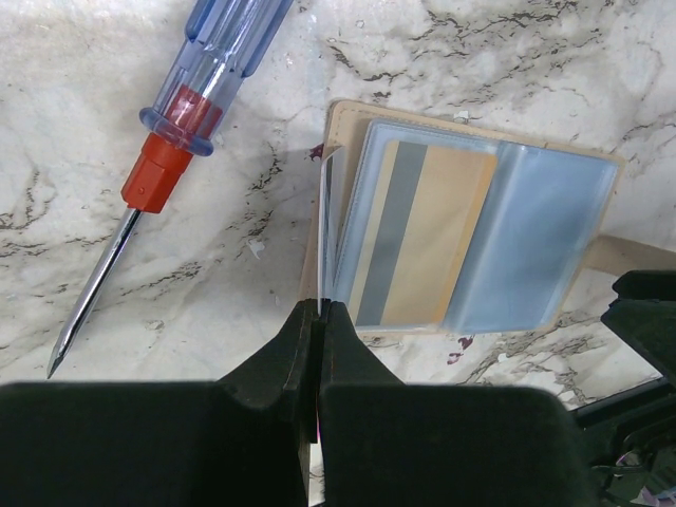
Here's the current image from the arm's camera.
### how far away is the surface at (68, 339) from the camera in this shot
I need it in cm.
Roughly 14.6 centimeters.

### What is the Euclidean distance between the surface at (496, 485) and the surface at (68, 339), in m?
0.160 meters

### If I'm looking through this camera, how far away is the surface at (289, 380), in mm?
Roughly 79 millimeters from the viewpoint.

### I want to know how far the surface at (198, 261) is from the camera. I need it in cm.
The surface at (198, 261) sits about 16.3 centimeters away.

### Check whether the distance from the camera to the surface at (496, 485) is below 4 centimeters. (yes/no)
Yes

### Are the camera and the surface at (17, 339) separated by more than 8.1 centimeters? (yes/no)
Yes

